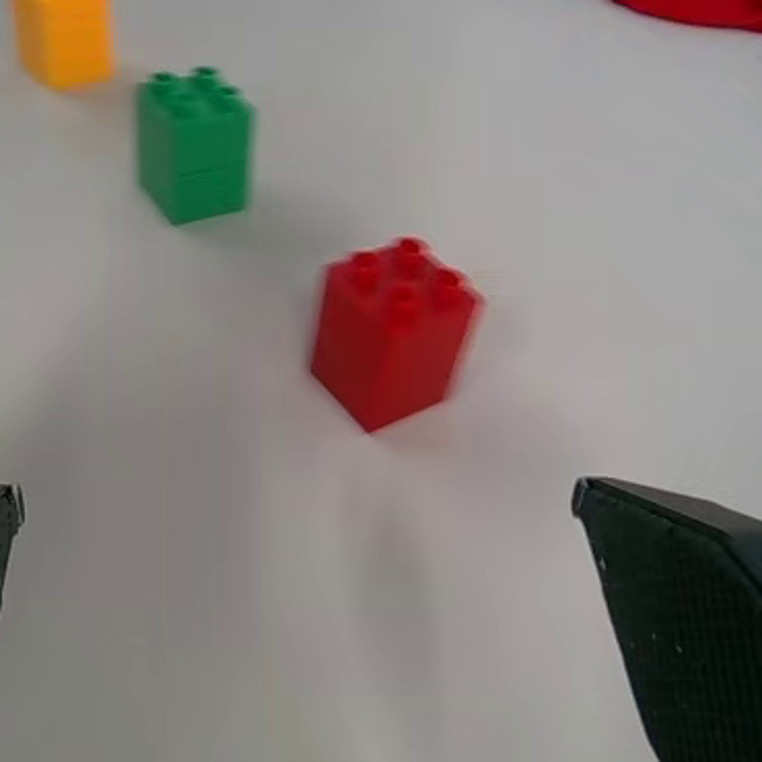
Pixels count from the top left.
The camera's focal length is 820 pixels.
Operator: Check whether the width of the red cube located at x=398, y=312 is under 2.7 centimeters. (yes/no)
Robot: No
